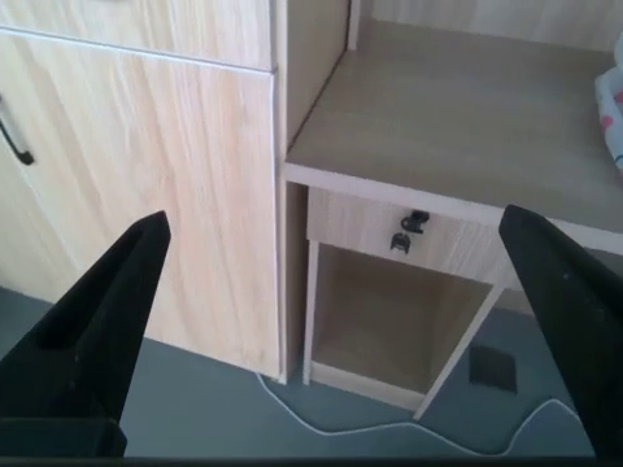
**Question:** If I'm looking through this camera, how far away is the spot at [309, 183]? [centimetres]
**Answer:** Around 51.2 cm.

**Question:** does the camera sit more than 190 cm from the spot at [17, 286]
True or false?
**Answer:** False.

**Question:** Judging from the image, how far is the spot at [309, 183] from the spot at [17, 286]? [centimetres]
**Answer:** Around 85.2 cm.

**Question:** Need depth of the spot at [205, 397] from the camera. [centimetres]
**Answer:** Around 93.3 cm.

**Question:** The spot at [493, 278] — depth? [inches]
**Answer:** Around 22.4 in.

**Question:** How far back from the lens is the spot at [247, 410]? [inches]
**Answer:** Around 36.5 in.

